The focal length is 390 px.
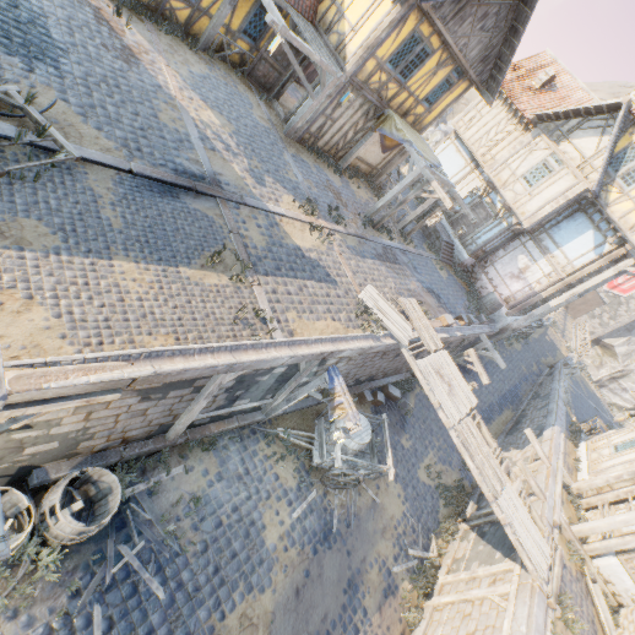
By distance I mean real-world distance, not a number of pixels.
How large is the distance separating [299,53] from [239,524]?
15205 mm

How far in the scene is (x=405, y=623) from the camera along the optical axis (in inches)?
428

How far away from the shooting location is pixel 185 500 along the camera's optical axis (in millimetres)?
8589

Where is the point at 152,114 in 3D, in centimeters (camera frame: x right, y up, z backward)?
(-391, 484, -927)

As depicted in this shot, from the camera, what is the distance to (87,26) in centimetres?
932

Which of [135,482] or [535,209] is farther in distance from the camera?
[535,209]

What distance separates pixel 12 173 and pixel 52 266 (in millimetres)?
1717

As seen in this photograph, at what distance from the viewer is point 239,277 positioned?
840 cm

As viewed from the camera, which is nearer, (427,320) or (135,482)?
(135,482)

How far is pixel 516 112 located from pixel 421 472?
19.1 m

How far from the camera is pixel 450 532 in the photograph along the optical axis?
46.2 feet

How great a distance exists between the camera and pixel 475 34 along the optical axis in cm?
1318

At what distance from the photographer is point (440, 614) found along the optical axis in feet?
36.1

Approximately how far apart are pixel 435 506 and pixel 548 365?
19.8 m

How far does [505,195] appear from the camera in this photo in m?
19.4

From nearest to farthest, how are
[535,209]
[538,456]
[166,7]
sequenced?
1. [166,7]
2. [538,456]
3. [535,209]

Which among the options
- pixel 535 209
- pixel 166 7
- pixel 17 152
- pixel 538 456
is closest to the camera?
pixel 17 152

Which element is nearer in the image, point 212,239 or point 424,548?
point 212,239

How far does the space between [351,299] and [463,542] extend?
9.51m

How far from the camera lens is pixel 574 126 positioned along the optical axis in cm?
1780

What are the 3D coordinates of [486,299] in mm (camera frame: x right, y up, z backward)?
(8676, 945, -19873)

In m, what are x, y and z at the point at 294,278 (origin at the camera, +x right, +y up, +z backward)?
(-0.55, 0.98, -9.79)

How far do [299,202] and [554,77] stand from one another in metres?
18.0
